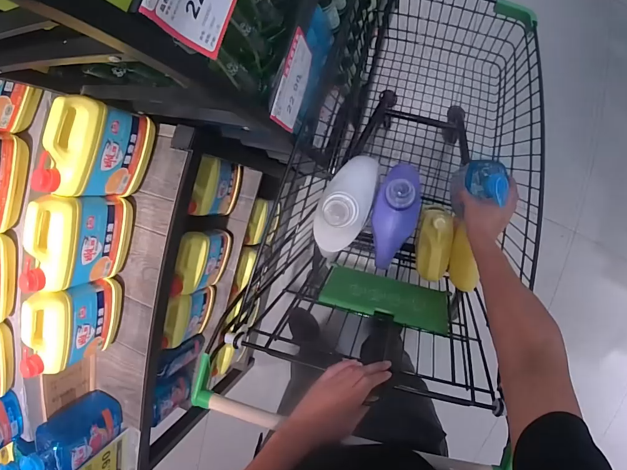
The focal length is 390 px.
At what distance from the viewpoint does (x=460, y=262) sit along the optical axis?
807mm

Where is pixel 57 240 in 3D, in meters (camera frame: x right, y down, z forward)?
(-0.371, -0.007, 0.471)

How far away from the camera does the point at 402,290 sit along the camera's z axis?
0.73 m

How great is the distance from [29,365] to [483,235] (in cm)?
76.3

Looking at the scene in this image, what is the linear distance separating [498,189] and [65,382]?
890 millimetres

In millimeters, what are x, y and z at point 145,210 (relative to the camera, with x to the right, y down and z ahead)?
(-297, -51, 639)

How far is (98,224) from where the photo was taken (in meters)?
0.54

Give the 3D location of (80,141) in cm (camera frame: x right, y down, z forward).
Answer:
(-32.2, -14.3, 45.7)

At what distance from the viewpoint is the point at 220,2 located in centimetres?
28.8

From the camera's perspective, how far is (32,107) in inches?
17.26

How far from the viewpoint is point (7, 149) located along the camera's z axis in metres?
0.41

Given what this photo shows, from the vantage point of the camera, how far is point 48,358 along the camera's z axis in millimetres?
487

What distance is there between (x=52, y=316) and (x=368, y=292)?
1.860 ft

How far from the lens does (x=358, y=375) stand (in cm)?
50.2

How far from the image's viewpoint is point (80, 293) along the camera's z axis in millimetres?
539
